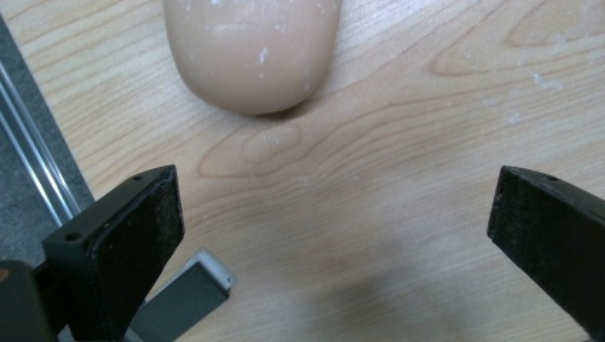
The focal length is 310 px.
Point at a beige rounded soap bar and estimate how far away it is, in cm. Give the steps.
Location: (254, 49)
Edge pixels: (174, 57), (331, 57)
Size in pixels = 331 - 174 = 157 px
True size: about 5.1 cm
Distance from the camera = focal length * true size / size in pixels = 310 * 5.1 / 157 = 10.1 cm
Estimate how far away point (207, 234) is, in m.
0.132
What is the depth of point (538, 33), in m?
0.111
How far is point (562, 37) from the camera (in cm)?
11.1
